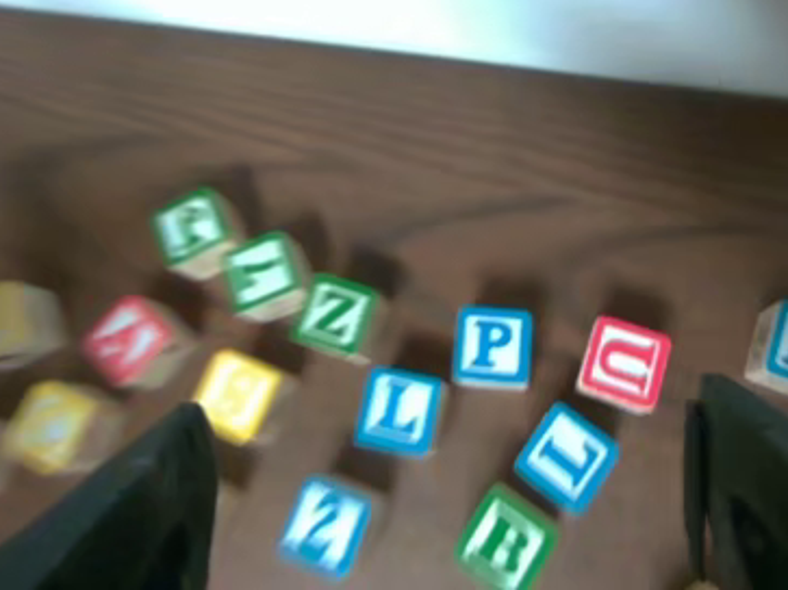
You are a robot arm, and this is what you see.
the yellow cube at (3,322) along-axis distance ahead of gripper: 20 cm
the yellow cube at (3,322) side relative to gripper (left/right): left
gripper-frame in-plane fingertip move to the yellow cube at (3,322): 20 cm left and 12 cm down
